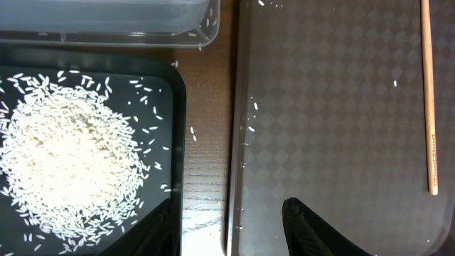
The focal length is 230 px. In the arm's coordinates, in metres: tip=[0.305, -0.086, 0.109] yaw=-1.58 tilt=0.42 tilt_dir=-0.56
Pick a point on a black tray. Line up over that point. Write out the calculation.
Black tray: at (29, 60)
Spot straight below the gripper: (198, 151)
Offset right in the image ≈ -0.127 m
Offset up in the image ≈ 0.075 m
Image right, in the arm's axes = (cos(yaw), sin(yaw)) = (cos(-1.58), sin(-1.58)) = (-0.009, -1.000)
Image up, in the arm's axes = (-sin(yaw), cos(yaw)) = (1.000, -0.009)
Move = offset right × image right + offset up × image up = -0.127 × (-0.009, -1.000) + 0.075 × (1.000, -0.009) = (0.076, 0.126) m
Goal = tip + move = (0.305, -0.086) + (0.076, 0.126) = (0.381, 0.040) m
Length of the move = √(0.076² + 0.126²) = 0.147 m
Lined up before the move (within 0.02 m)? 0.147 ≥ 0.02, so no
